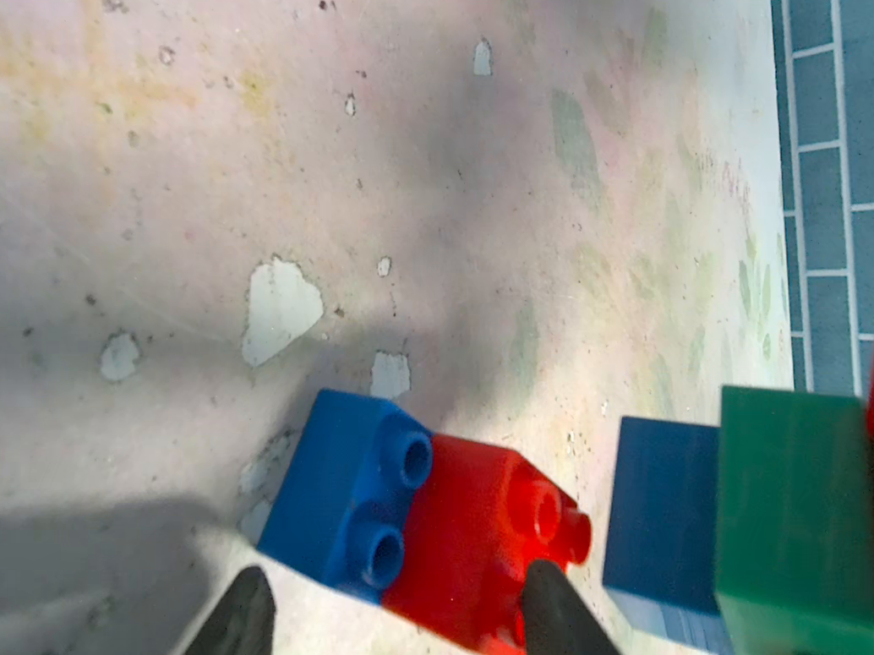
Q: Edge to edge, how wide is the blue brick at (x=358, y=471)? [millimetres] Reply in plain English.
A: The real-world width of the blue brick at (x=358, y=471) is close to 23 mm.
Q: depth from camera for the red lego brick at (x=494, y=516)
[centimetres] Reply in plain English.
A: Relative to the camera, the red lego brick at (x=494, y=516) sits at a depth of 9.9 cm.
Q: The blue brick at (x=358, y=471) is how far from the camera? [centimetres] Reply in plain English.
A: The blue brick at (x=358, y=471) has a depth from the camera of 10.1 cm.
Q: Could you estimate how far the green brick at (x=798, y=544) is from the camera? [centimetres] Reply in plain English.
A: The green brick at (x=798, y=544) is at a depth of 8.2 cm.
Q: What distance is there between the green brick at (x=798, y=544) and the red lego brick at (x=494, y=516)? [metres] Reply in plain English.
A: Measured point to point, the green brick at (x=798, y=544) and the red lego brick at (x=494, y=516) are 0.045 m apart.
